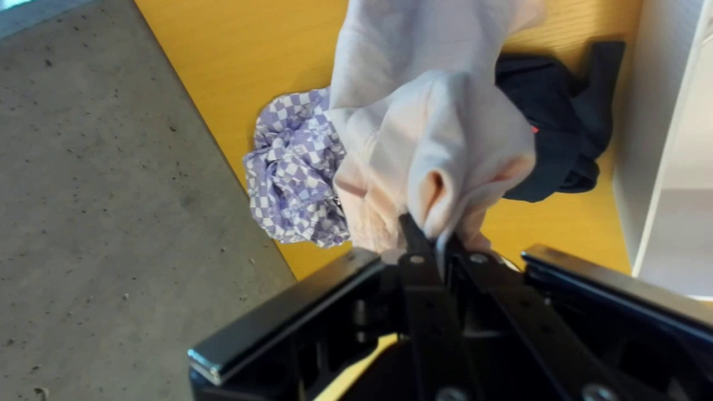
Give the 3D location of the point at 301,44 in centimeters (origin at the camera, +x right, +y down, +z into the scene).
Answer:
(-7.1, -20.0, 52.4)

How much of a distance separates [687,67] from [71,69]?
592 mm

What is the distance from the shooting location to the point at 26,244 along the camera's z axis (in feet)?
1.382

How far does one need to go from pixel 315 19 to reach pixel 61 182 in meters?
0.346

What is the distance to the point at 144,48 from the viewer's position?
0.567 m

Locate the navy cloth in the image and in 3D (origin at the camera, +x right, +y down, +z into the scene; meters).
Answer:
(557, 122), at (0.212, -0.082, 0.431)

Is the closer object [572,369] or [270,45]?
[572,369]

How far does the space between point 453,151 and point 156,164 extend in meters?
0.525

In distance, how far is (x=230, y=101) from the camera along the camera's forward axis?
2.012 ft

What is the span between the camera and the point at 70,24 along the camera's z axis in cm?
47.9

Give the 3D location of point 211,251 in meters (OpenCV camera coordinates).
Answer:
(-0.229, 0.081, 0.647)

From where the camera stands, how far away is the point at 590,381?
0.232ft

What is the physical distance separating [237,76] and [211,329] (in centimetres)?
38.2

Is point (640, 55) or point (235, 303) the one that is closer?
point (640, 55)

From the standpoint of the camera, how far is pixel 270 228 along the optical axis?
57.8 centimetres

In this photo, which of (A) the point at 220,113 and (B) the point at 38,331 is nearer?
(B) the point at 38,331

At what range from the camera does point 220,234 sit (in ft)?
2.179

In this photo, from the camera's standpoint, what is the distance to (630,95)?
0.430 metres
